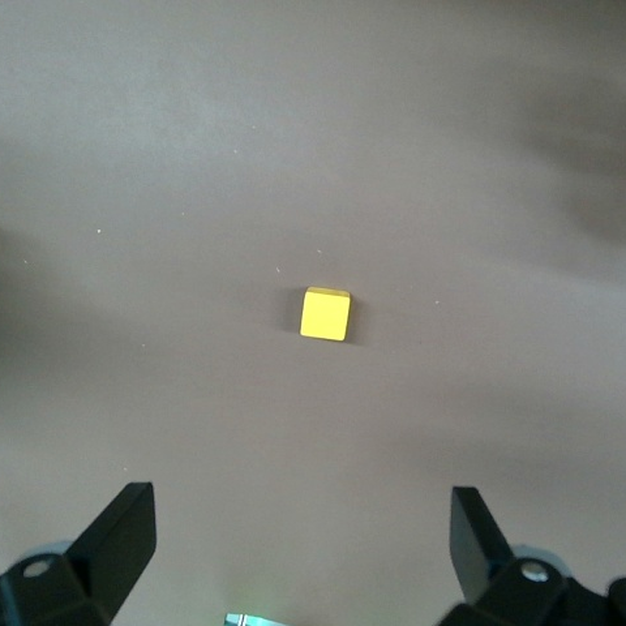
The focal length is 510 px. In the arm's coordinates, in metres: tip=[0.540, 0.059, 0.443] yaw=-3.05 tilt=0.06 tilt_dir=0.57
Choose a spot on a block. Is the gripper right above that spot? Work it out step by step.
Block: at (326, 316)
Going straight down, the gripper lands at: (348, 316)
Offset right in the image ≈ -0.024 m
Offset up in the image ≈ 0.000 m
Image right, in the arm's axes = (cos(yaw), sin(yaw)) = (cos(-3.05), sin(-3.05)) = (-0.996, -0.091)
Image up, in the arm's axes = (-sin(yaw), cos(yaw)) = (0.091, -0.996)
Move = offset right * image right + offset up * image up = -0.024 * (-0.996, -0.091) + 0.000 * (0.091, -0.996) = (0.024, 0.002) m
Goal = tip + move = (0.540, 0.059) + (0.024, 0.002) = (0.564, 0.061) m
Length of the move = sqrt(0.024^2 + 0.002^2) = 0.024 m
Lined up (within 0.02 m)? 0.024 >= 0.02, so no
